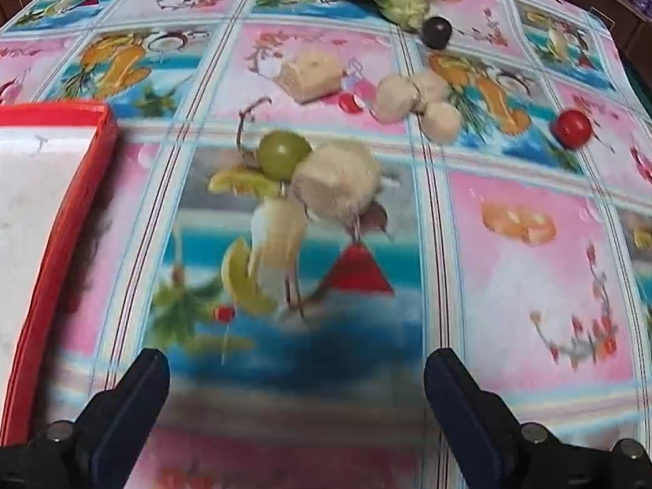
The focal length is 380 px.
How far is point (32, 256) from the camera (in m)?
0.166
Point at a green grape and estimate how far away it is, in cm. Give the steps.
Position in the image: (284, 153)
Edge pixels: (264, 174), (295, 133)
Span in pixels = √((295 - 264)² + (174 - 133)²) = 51 px
Real span ≈ 2.6 cm
Depth = focal length · real span / span in pixels = 380 · 2.6 / 51 = 19.4 cm
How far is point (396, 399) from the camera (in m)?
0.145
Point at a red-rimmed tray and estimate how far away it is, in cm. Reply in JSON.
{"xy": [78, 220], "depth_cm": 15.7}
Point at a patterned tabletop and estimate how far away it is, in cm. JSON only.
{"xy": [488, 257], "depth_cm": 17.9}
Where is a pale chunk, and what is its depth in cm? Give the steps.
Position in the image: (342, 182)
Edge pixels: (304, 160), (373, 201)
Span in pixels = √((373 - 304)² + (201 - 160)²) = 80 px
Real span ≈ 3.6 cm
Depth = focal length · real span / span in pixels = 380 · 3.6 / 80 = 17.1 cm
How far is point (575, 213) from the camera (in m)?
0.197
